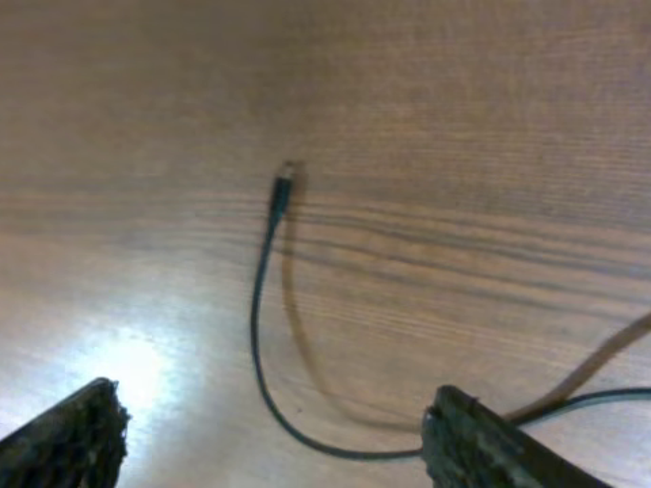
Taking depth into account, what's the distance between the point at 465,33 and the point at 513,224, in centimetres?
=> approx. 8.6 centimetres
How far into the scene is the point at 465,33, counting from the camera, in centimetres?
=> approx. 19.9 centimetres
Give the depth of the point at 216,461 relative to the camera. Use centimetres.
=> approx. 27.8 centimetres
